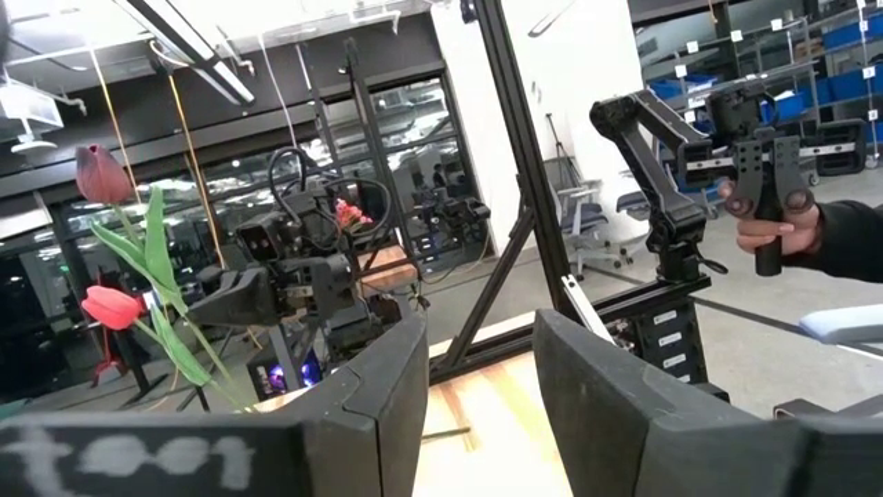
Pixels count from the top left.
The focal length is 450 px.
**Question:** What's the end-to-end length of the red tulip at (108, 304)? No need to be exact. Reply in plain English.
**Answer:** Probably 0.05m.

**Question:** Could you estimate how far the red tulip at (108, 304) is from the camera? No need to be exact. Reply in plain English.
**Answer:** 0.41m.

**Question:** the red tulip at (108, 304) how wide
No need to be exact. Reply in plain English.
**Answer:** Maybe 0.03m.

